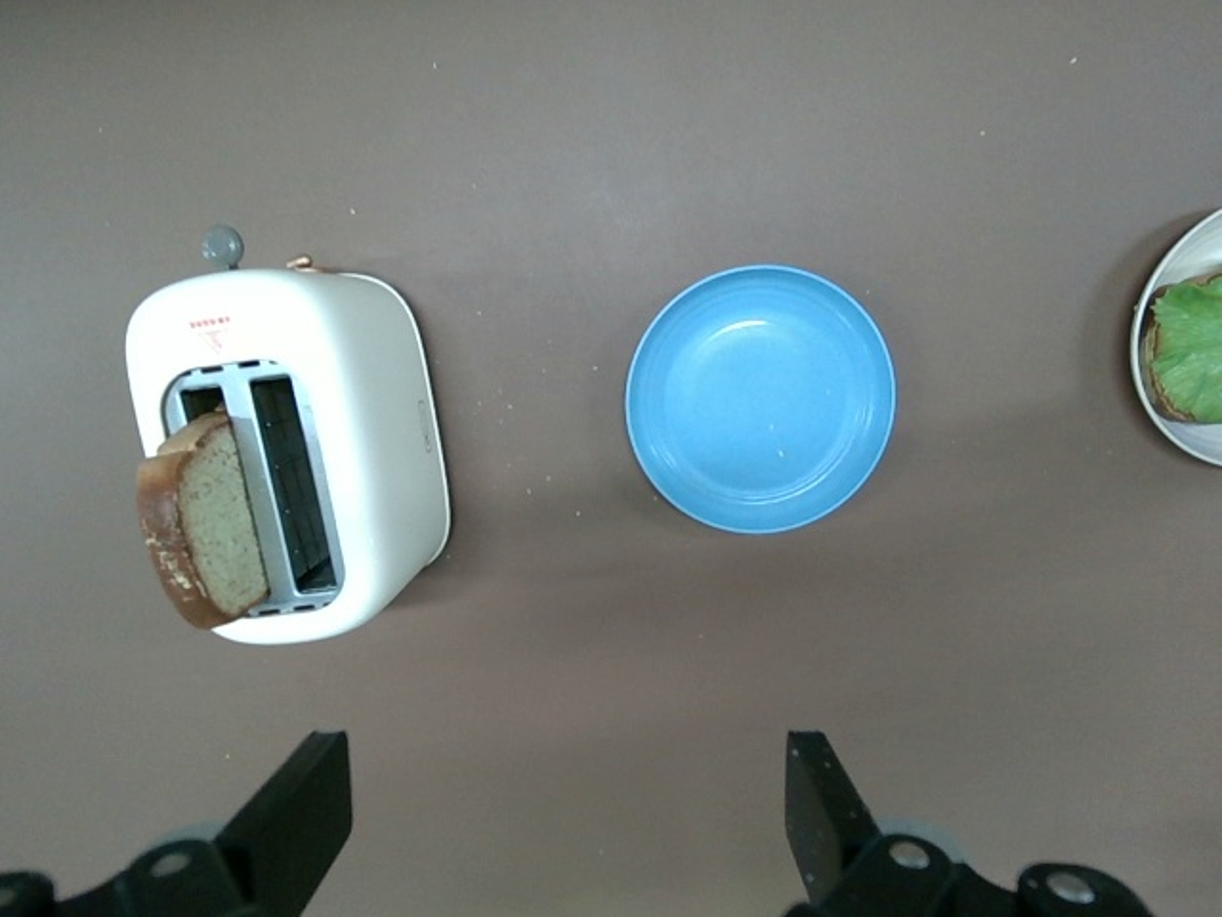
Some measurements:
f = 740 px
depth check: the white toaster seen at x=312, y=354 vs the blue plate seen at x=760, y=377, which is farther the blue plate
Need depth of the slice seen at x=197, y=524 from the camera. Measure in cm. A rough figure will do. 38 cm
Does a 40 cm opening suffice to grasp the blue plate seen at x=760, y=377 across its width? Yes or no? yes
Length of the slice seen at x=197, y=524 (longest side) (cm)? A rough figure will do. 10 cm
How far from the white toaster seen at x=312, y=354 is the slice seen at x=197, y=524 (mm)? 109 mm
